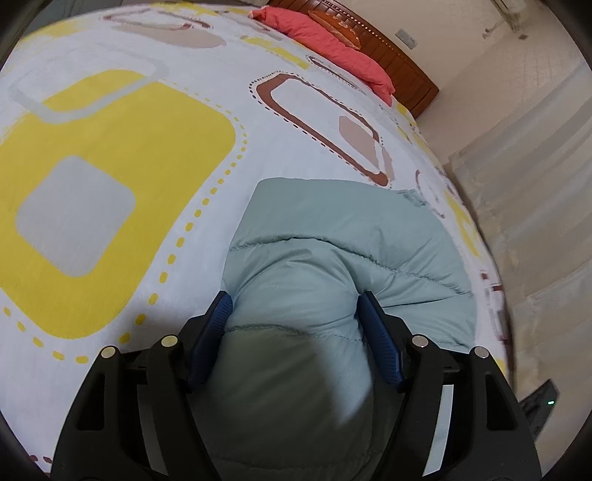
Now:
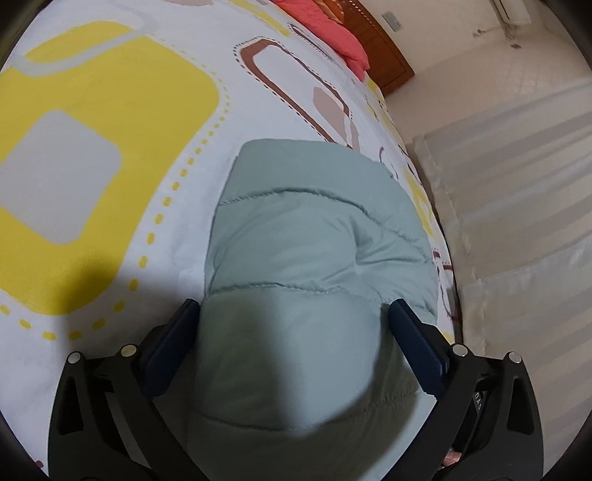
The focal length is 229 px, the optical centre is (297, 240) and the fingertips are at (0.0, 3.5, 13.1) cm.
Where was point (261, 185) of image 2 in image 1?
[268, 231]
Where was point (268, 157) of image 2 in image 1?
[280, 197]
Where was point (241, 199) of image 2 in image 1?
[248, 245]
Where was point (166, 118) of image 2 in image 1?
[180, 160]
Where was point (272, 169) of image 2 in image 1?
[282, 211]
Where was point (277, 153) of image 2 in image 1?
[289, 193]
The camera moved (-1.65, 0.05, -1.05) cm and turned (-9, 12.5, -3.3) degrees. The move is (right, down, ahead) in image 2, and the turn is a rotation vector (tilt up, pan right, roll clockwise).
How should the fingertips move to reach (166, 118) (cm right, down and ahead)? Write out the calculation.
Same point in image 1: (180, 160)
Lens distortion: too large to triangulate
Depth ≈ 11.2 cm
Right of the camera ≈ -8.2 cm
Down from the camera ≈ -7.7 cm
Offset = (right, down, depth) - fingertips = (-8.2, -7.7, 11.2) - (0.0, 3.5, 13.1) = (-8.2, -11.2, -1.9) cm
Is that point where the fingertips would close? no
